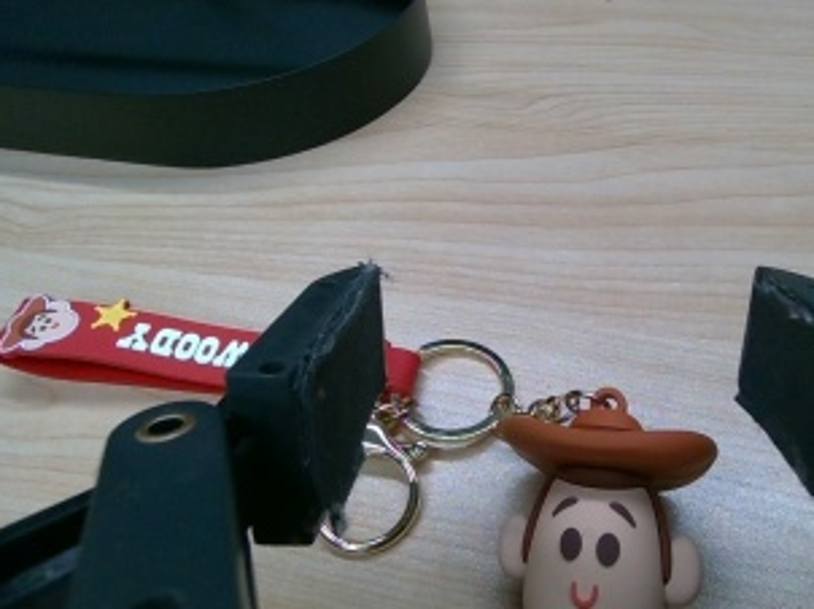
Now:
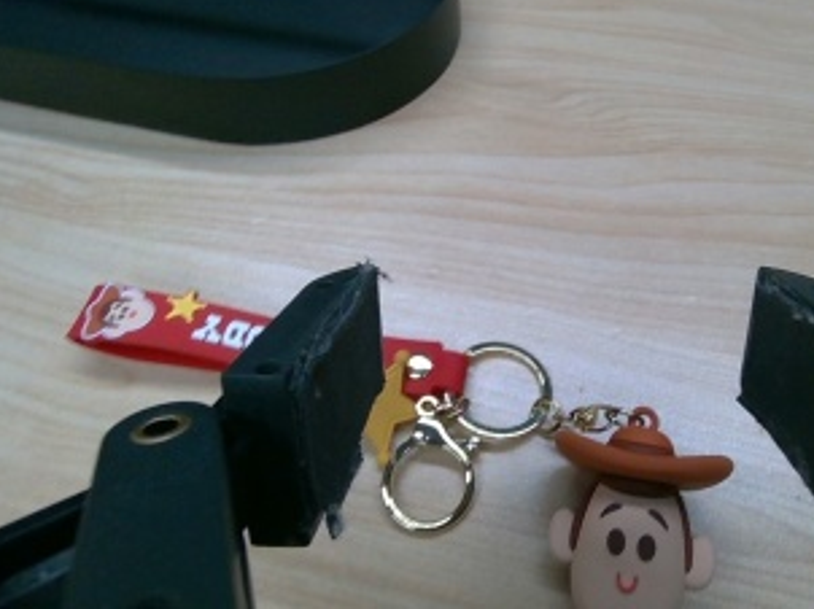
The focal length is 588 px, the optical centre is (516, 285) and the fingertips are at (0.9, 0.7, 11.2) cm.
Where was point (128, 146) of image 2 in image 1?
[89, 177]
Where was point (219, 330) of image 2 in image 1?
[148, 337]
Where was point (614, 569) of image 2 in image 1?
[568, 579]
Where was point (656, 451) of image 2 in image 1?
[620, 431]
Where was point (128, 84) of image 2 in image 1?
[87, 112]
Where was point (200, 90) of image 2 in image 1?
[156, 110]
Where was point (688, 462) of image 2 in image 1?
[656, 437]
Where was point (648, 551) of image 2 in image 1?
[609, 553]
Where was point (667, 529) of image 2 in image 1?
[634, 526]
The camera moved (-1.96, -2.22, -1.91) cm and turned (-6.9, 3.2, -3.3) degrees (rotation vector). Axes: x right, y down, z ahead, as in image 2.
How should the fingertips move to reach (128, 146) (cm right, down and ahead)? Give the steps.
Same point in image 1: (89, 177)
Lens distortion: small
Corrected for the turn = (89, 177) rotated by (6.9, -3.2, 3.3) degrees = (31, 67)
Shift in x = 31 − 128 = -97 px
Pixels from centre = 31 − 516 = -485 px
Depth = (focal length × move right − pixels from centre × move ahead) / shift = (588 × (-1.96) − (-485) × (-1.91)) / (-97) = (-1152.48 − 926.35) / (-97) = -2078.83 / (-97) = 21.4 cm
Right of the camera ≈ -14.3 cm
Down from the camera ≈ -5.1 cm
From the fingertips = (right, down, depth) − fingertips = (-14.3, -5.1, 21.4) − (0.9, 0.7, 11.2) = (-15.2, -5.8, 10.2) cm
Between the fingers? no
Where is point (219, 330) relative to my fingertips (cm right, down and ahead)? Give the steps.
Same point in image 1: (148, 337)
Lens distortion: small
Corrected for the turn = (148, 337) rotated by (6.9, -3.2, 3.3) degrees = (101, 244)
Shift in x = 101 − 219 = -118 px
Pixels from centre = 101 − 516 = -415 px
Depth = (focal length × move right − pixels from centre × move ahead) / shift = (588 × (-1.96) − (-415) × (-1.91)) / (-118) = (-1152.48 − 792.65) / (-118) = -1945.13 / (-118) = 16.5 cm
Right of the camera = (x − centre x) × depth / focal length = (219 − 516) × 16.5 / 588 = -8.3 cm
Down from the camera = (y − centre y) × depth / focal length = (330 − 285) × 16.5 / 588 = 1.3 cm
From the fingertips = (right, down, depth) − fingertips = (-8.3, 1.3, 16.5) − (0.9, 0.7, 11.2) = (-9.2, 0.6, 5.3) cm
Between the fingers? no
